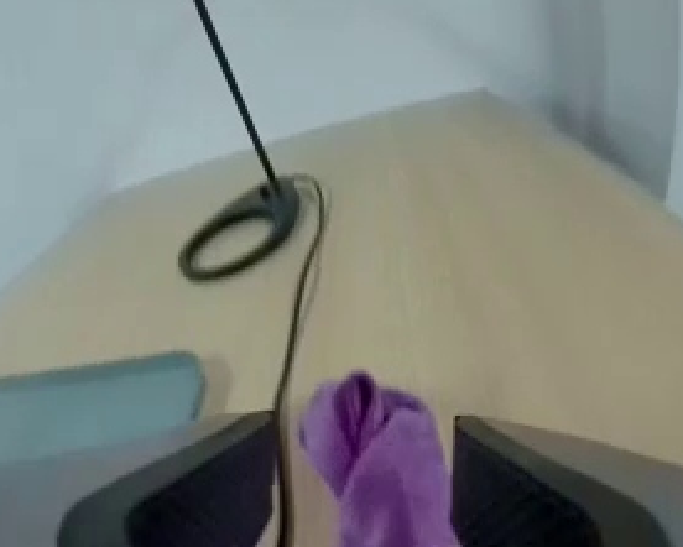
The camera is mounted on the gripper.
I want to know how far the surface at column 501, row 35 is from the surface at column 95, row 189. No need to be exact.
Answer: approx. 107 cm
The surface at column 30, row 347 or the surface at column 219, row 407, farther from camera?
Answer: the surface at column 30, row 347
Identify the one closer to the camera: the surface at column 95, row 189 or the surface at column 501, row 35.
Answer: the surface at column 501, row 35
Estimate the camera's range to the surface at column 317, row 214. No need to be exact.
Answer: approx. 42 cm
